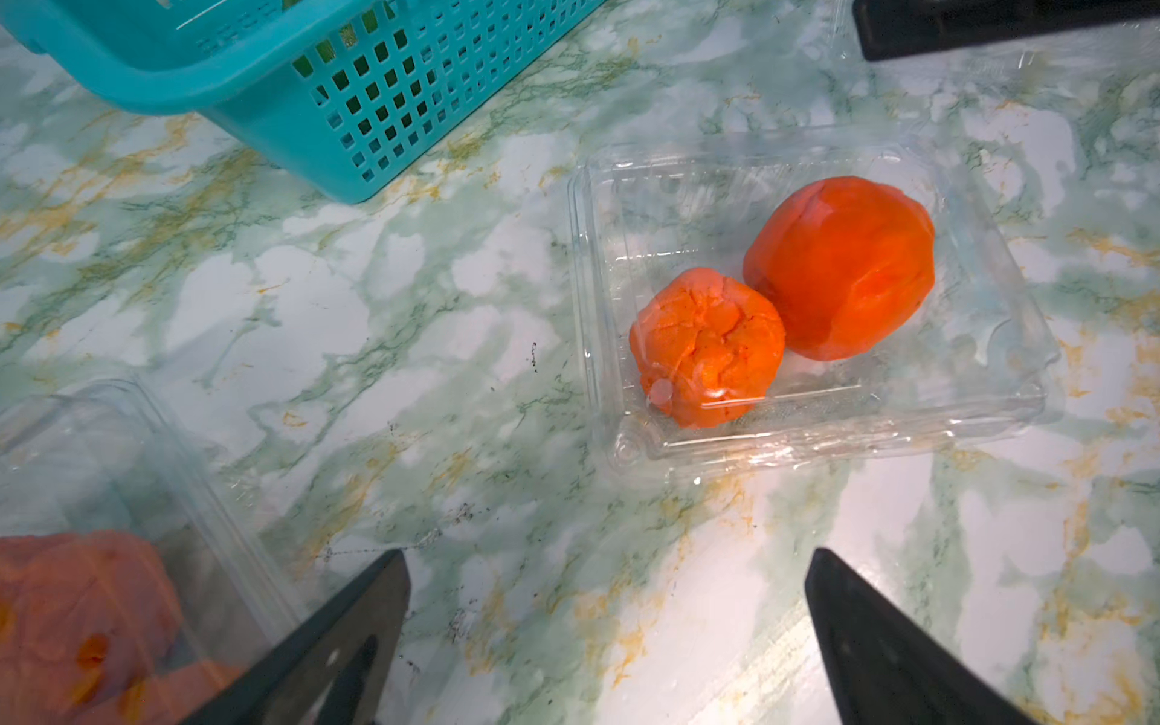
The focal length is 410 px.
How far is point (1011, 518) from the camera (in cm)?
19.1
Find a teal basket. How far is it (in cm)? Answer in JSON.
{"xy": [340, 84], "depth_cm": 17.6}
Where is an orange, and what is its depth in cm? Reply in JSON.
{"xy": [840, 258], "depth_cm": 15.9}
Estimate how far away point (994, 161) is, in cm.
26.5
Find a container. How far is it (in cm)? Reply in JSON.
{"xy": [670, 207], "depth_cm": 24.5}
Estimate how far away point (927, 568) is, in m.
0.183
